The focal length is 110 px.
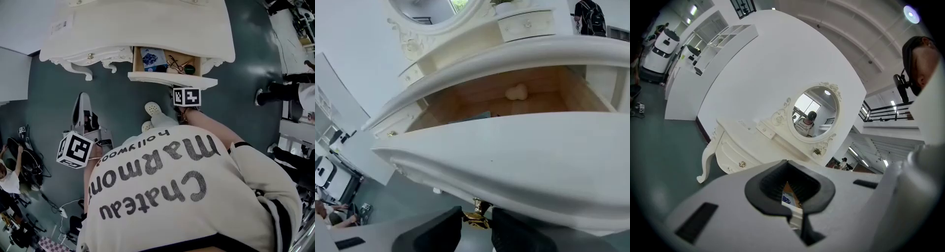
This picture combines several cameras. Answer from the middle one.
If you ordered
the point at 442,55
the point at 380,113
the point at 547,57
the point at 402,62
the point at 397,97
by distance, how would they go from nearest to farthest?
the point at 547,57 < the point at 397,97 < the point at 380,113 < the point at 442,55 < the point at 402,62

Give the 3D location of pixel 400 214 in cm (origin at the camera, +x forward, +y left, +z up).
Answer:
(79.0, 72.3, -81.1)

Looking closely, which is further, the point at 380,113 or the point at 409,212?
the point at 409,212

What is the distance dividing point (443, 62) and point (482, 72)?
0.501m

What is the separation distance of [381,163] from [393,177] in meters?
0.263

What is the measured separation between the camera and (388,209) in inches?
34.89

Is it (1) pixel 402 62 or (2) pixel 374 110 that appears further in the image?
(2) pixel 374 110

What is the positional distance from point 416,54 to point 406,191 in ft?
3.931

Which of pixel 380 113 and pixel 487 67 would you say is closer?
pixel 487 67

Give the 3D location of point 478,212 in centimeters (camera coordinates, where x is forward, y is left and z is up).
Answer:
(8.2, -0.5, -7.5)

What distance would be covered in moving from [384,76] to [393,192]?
1.208 meters

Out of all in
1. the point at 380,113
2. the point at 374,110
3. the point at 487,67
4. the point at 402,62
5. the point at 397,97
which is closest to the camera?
the point at 487,67

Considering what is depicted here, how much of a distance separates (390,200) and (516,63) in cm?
159.6

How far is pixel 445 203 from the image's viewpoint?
742mm

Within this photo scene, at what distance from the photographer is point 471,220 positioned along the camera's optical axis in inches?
3.10

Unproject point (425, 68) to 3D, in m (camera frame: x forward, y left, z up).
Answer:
(0.534, 0.225, 0.287)

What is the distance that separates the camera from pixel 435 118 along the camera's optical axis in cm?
27.8

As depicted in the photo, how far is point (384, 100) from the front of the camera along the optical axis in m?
0.916

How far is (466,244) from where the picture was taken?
1.577 feet

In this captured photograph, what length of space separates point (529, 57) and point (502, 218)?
0.525ft

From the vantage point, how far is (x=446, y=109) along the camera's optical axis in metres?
0.308

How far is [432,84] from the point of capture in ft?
0.634

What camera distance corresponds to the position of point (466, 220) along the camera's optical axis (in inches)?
3.10
